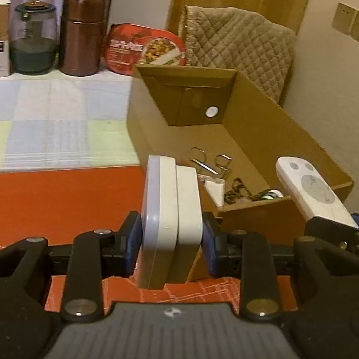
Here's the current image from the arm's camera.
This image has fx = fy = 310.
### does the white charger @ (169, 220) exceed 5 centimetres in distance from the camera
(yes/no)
Yes

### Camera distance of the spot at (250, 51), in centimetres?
About 89.2 centimetres

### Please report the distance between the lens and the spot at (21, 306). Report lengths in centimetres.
About 5.9 centimetres

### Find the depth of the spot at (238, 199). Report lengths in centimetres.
About 47.2 centimetres

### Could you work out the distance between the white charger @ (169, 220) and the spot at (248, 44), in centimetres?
About 88.1 centimetres

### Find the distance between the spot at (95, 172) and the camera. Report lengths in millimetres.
About 475 millimetres

